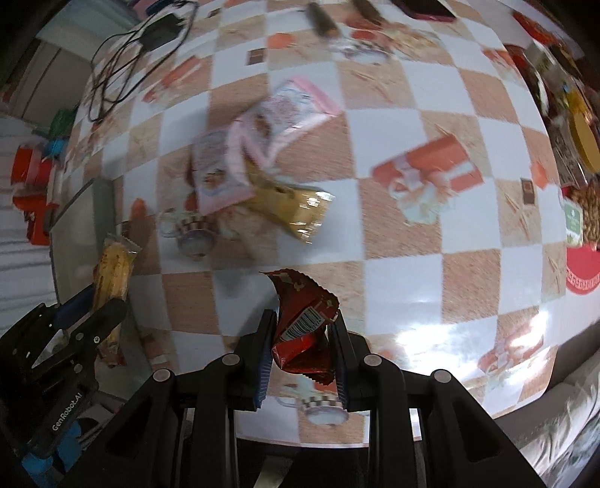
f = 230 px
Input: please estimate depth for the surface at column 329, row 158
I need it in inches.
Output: 8
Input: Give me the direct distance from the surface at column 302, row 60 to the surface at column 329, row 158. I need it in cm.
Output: 13
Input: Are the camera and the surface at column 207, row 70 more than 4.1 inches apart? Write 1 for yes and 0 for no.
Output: 1
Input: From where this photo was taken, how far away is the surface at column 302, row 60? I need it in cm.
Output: 19
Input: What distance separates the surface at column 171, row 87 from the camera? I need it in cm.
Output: 21
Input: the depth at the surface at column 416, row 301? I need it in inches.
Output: 8
